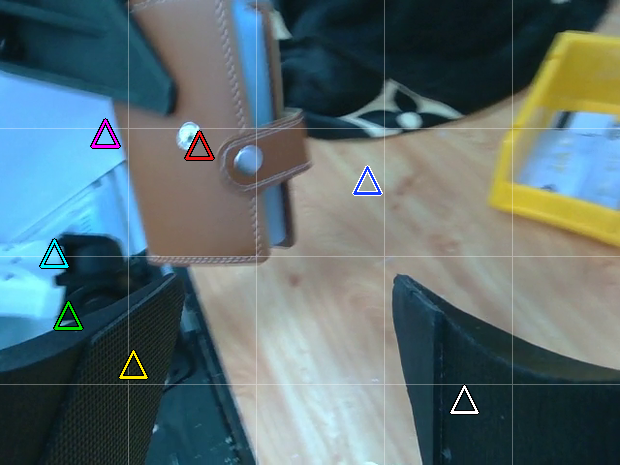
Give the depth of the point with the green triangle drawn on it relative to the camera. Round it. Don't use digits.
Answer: Forty centimetres.
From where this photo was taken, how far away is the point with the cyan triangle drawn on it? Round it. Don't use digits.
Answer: Forty centimetres.
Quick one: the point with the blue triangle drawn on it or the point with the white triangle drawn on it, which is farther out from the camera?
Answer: The point with the blue triangle drawn on it.
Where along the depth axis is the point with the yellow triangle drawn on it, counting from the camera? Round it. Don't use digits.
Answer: Eleven centimetres.
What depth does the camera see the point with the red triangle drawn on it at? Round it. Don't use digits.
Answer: Sixteen centimetres.
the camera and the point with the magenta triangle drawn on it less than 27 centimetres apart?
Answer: Nope.
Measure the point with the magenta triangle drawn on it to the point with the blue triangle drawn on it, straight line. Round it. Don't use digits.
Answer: Forty-three centimetres.
